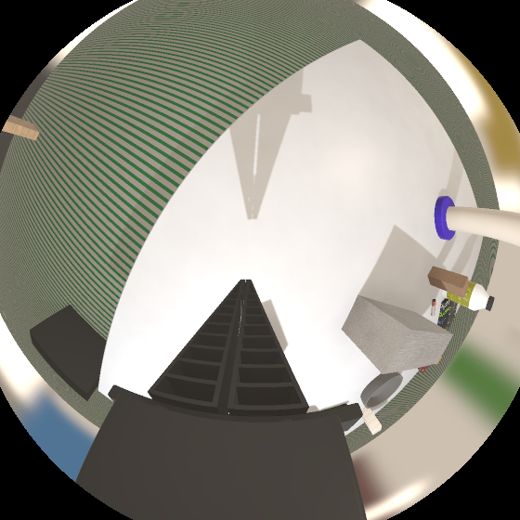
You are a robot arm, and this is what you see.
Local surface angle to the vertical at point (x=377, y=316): 0°
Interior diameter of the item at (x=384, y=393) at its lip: 0.104 m
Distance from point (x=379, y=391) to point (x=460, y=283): 0.320 m
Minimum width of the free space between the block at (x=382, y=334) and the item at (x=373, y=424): 0.241 m
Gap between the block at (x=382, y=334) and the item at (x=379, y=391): 0.091 m
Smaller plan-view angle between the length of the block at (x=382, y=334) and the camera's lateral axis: 19°
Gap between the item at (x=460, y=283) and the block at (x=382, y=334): 0.065 m
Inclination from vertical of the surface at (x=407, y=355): 90°
